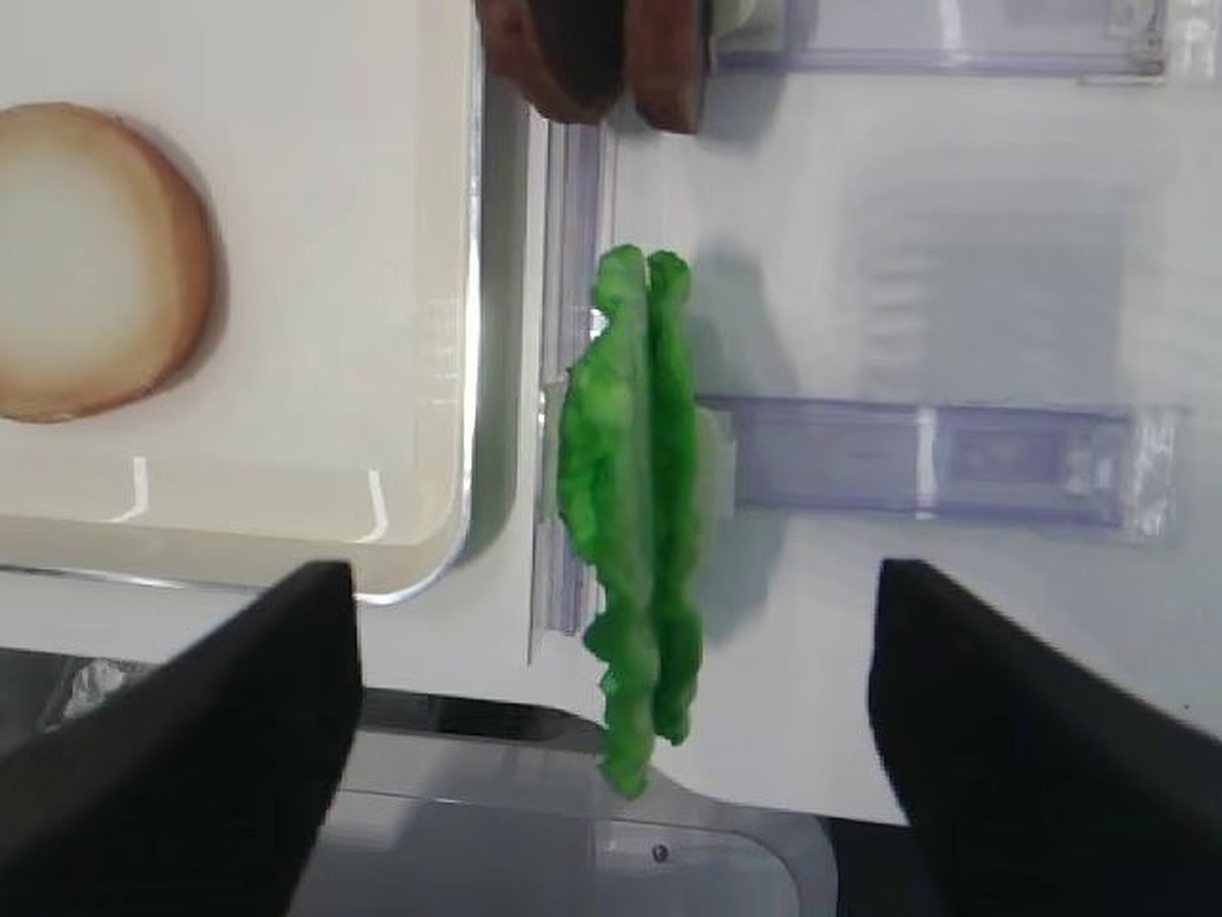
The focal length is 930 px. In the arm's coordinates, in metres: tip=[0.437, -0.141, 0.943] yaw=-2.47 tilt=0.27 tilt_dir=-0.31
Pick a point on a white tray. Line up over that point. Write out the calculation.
White tray: pixel (319, 119)
Where the gripper would land: (649, 535)
Gap right in the image ≈ -0.114 m
Gap up in the image ≈ 0.092 m
Image right, in the arm's axes = (cos(yaw), sin(yaw)) = (cos(-2.47), sin(-2.47)) = (-0.783, -0.622)
Image up, in the arm's axes = (-sin(yaw), cos(yaw)) = (0.622, -0.783)
Move = gap right × image right + gap up × image up = -0.114 × (-0.783, -0.622) + 0.092 × (0.622, -0.783) = (0.146, -0.001) m
Goal = tip + move = (0.437, -0.141) + (0.146, -0.001) = (0.583, -0.142) m
Length of the move = √(0.146² + (-0.001)²) = 0.146 m
Already lined up (within 0.02 m)? 0.146 ≥ 0.02, so no
